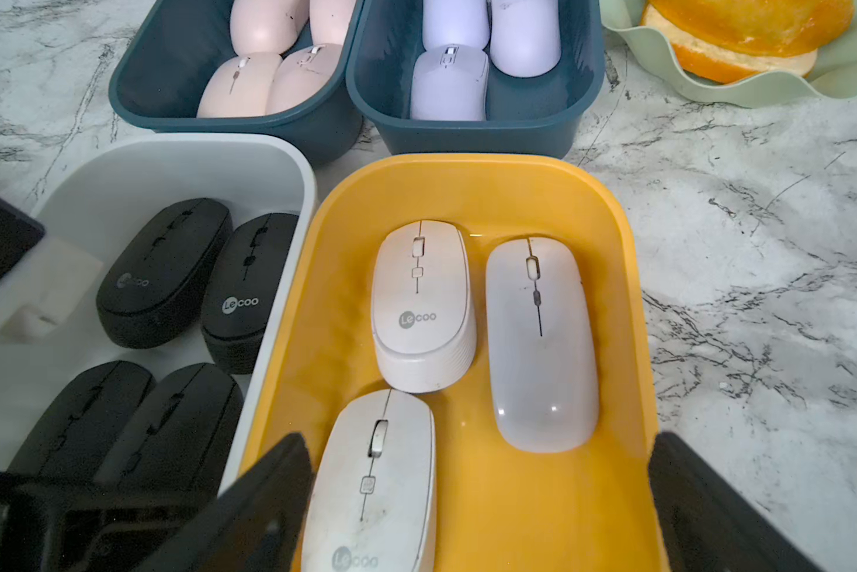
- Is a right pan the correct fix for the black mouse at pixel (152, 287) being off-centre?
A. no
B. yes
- A. no
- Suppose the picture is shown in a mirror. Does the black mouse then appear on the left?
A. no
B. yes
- A. no
